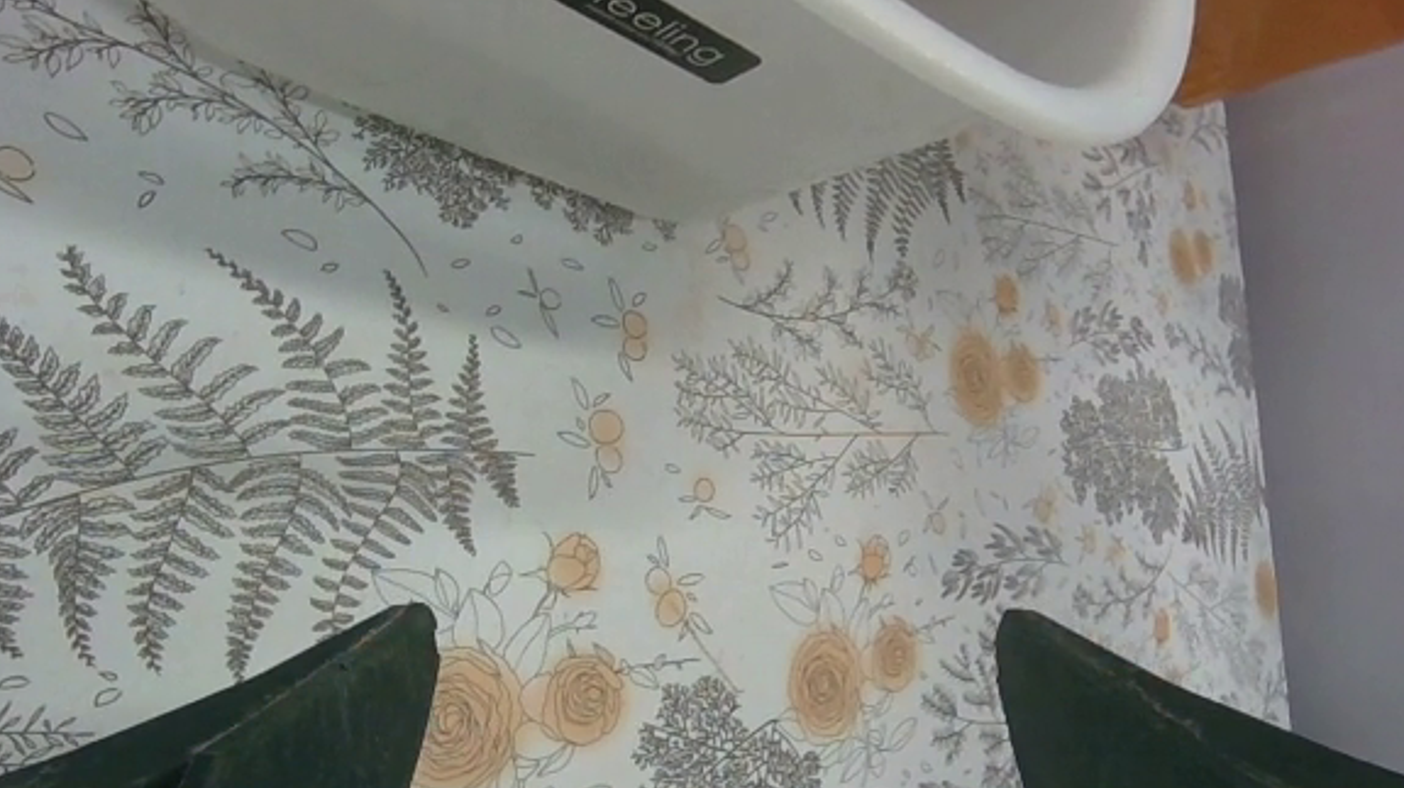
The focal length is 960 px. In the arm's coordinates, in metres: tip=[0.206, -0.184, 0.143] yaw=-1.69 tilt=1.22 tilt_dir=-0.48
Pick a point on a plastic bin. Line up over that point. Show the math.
Plastic bin: pixel (772, 69)
Spot straight below the gripper: (363, 656)
Gap right in the image ≈ 0.031 m
Gap up in the image ≈ 0.123 m
Image right, in the arm's axes = (cos(yaw), sin(yaw)) = (cos(-1.69), sin(-1.69)) = (-0.119, -0.993)
Image up, in the arm's axes = (-sin(yaw), cos(yaw)) = (0.993, -0.119)
Move = gap right * image right + gap up * image up = 0.031 * (-0.119, -0.993) + 0.123 * (0.993, -0.119) = (0.118, -0.045) m
Goal = tip + move = (0.206, -0.184) + (0.118, -0.045) = (0.324, -0.229) m
Distance to move = sqrt(0.118^2 + (-0.045)^2) = 0.126 m
Lined up already (within 0.02 m)? 0.126 >= 0.02, so no
